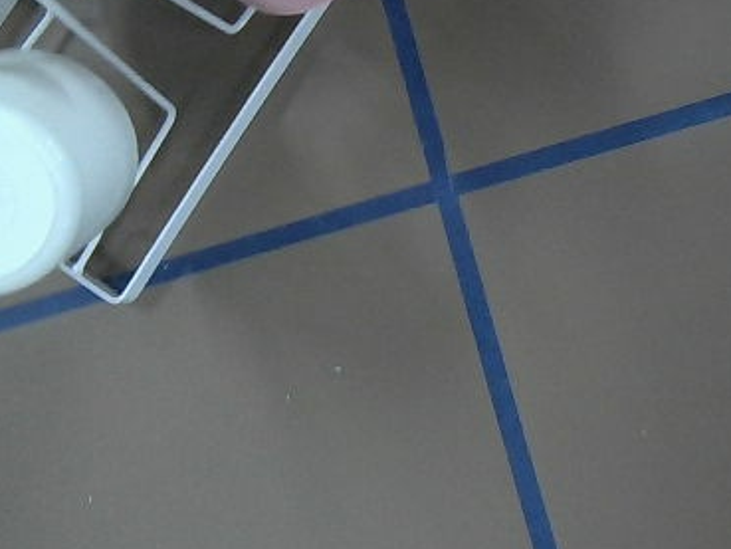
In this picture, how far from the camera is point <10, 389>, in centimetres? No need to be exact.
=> Estimated at 45 cm.
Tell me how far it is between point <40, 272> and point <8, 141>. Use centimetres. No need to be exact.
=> Roughly 4 cm in a straight line.
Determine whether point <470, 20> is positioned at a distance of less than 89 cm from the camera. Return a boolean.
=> True
